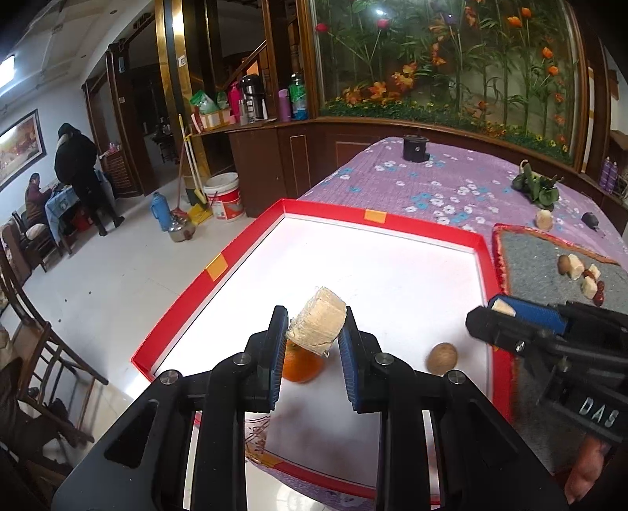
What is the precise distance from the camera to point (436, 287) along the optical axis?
0.212 meters

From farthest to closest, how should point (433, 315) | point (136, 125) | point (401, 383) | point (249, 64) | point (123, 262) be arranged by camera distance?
point (136, 125), point (123, 262), point (249, 64), point (433, 315), point (401, 383)

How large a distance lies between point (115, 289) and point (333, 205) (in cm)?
191.3

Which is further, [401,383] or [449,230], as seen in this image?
[449,230]

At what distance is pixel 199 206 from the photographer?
2.108 metres

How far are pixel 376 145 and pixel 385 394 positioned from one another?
2.384 ft

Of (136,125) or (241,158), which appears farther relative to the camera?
(136,125)

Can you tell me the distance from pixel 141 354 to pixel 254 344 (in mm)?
133

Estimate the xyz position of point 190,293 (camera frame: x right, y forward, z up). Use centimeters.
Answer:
(-10.8, 19.6, -3.2)

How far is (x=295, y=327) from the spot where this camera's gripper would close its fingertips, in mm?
29

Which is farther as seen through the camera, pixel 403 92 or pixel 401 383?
pixel 403 92

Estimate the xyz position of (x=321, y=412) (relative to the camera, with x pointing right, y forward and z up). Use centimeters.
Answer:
(0.7, 13.3, -10.1)

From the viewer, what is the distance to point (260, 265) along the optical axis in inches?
9.99

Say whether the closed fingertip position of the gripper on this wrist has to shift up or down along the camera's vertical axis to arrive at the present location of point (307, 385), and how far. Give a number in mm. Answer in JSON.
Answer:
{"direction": "down", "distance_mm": 53}

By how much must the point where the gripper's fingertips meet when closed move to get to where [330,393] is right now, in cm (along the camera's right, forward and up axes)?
(1.3, 1.3, -5.7)

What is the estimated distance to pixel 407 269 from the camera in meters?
0.234

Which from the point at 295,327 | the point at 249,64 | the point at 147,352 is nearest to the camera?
the point at 295,327

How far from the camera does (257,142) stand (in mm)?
1470

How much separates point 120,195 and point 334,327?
4.596m

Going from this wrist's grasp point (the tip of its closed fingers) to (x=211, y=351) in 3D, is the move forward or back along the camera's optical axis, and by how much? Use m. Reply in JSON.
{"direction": "forward", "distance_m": 0.044}

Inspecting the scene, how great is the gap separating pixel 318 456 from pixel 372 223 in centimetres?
24.8

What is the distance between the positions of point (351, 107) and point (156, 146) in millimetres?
4169

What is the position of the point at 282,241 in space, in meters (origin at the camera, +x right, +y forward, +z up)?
(-0.034, 0.286, 0.019)

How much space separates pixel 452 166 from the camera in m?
0.515

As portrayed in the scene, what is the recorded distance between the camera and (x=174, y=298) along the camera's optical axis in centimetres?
131.7

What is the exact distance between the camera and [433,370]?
13.8cm

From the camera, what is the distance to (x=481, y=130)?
3.332 ft
